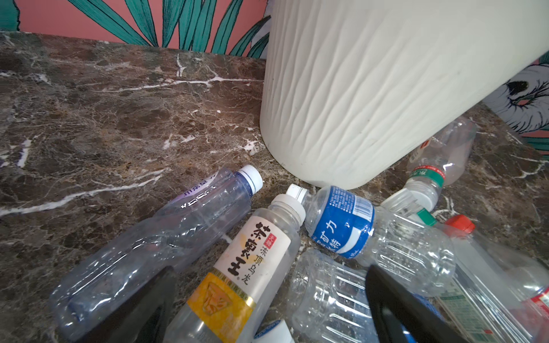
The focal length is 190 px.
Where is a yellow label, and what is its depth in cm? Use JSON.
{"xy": [220, 305], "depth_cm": 13.5}
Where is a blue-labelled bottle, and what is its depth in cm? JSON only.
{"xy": [372, 236], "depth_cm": 18.3}
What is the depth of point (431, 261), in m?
0.168
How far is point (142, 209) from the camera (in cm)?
21.5
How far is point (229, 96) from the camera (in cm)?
34.7
